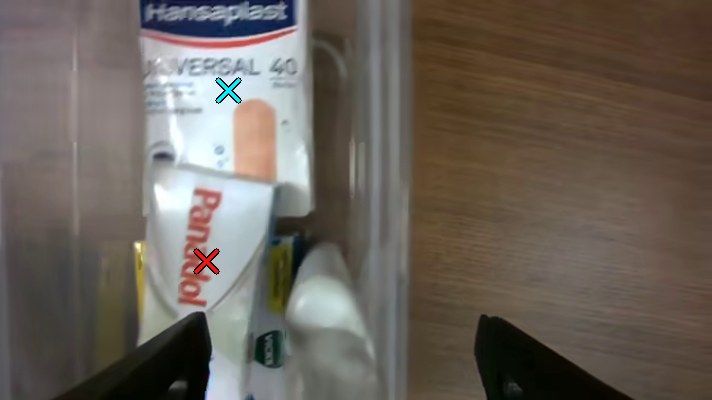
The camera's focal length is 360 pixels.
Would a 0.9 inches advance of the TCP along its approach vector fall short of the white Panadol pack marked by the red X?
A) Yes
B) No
A

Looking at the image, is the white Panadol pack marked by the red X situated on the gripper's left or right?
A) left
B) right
A

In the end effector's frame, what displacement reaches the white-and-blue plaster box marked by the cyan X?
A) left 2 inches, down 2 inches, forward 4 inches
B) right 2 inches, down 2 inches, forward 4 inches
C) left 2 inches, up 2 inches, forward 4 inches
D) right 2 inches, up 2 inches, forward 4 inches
C

